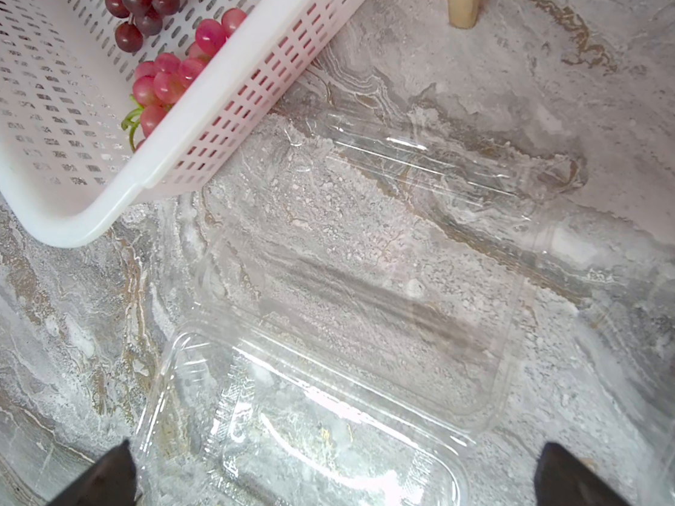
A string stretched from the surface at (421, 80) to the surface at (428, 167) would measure 52mm.
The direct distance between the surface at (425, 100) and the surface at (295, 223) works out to 109mm.
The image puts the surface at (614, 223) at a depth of 219mm.
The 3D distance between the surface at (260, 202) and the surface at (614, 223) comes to 208mm.
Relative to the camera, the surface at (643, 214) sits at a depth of 215mm.
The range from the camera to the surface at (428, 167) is 246mm.
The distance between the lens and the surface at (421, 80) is 249mm.
